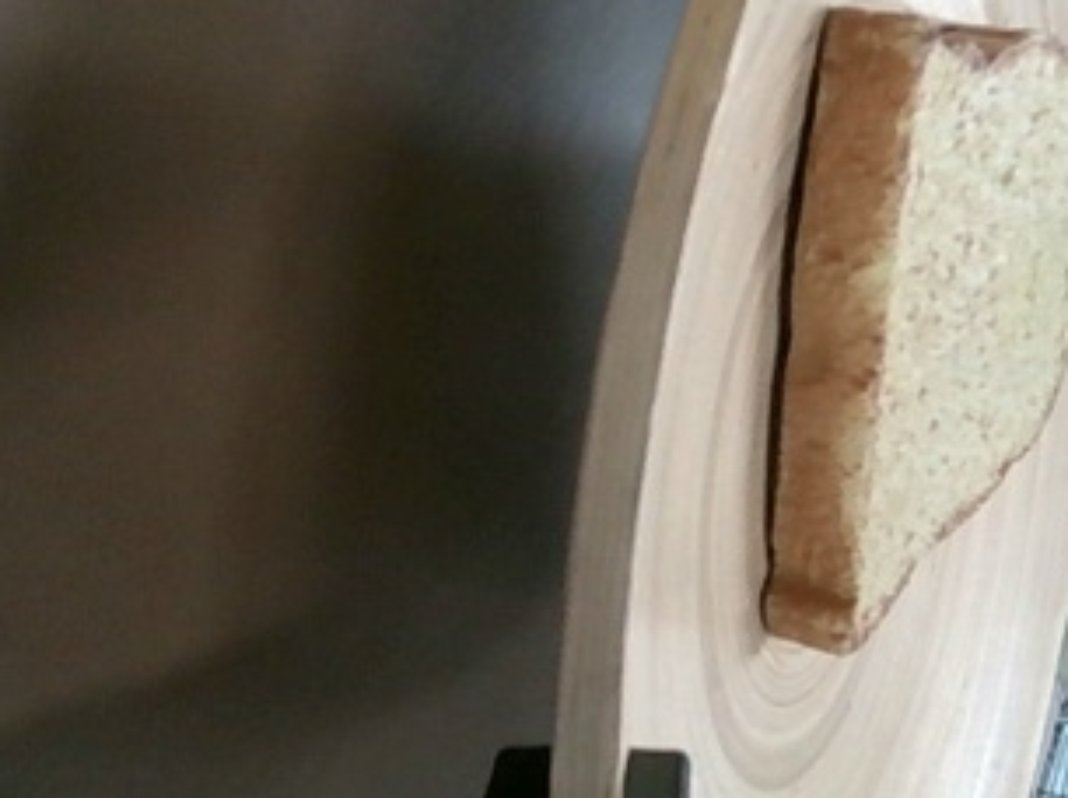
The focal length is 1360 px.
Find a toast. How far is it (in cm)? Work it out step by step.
Position in the image: (947, 320)
Edges: (892, 605), (974, 30)
Apparent size = sqrt((974 - 892)^2 + (605 - 30)^2) = 581 px
True size ≈ 9.5 cm
Depth = focal length * true size / apparent size = 1360 * 9.5 / 581 = 22.2 cm
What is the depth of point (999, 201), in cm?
23.1
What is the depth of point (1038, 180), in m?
0.243
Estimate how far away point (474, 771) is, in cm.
26.0
